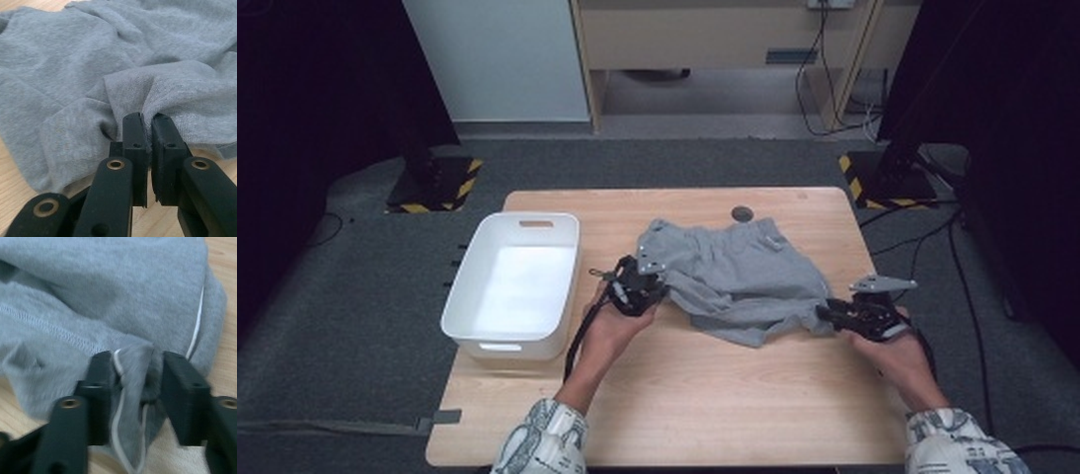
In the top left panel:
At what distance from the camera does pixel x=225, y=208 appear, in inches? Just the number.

2.1

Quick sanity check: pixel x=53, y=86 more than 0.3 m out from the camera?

nope

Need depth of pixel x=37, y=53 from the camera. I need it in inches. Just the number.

7.3

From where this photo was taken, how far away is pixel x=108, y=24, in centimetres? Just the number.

20.7

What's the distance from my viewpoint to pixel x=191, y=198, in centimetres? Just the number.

6.6

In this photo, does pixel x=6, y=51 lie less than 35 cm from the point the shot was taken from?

yep

